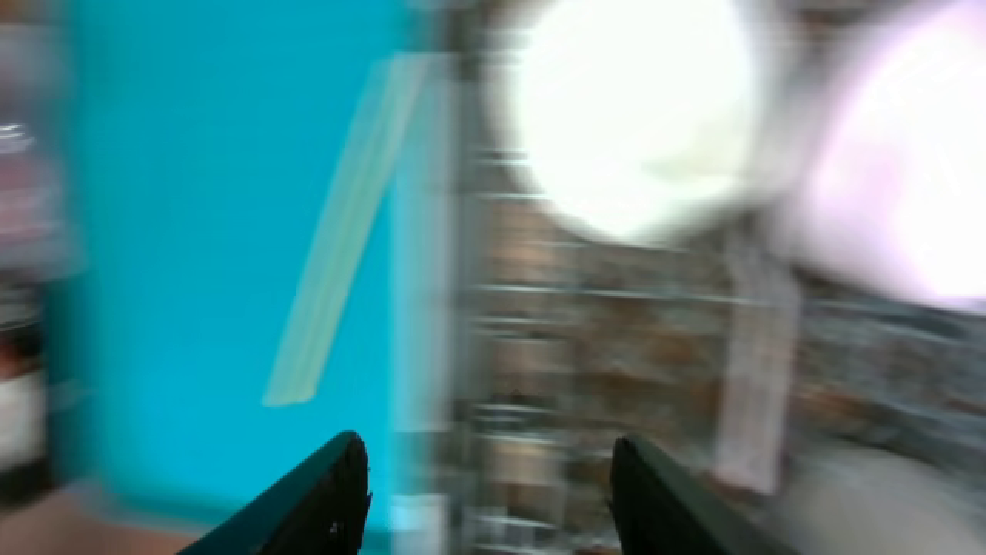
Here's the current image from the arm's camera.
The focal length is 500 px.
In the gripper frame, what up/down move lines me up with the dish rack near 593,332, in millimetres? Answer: down: 78
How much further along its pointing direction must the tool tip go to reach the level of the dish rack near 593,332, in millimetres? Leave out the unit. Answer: 176
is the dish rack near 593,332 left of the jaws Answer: no
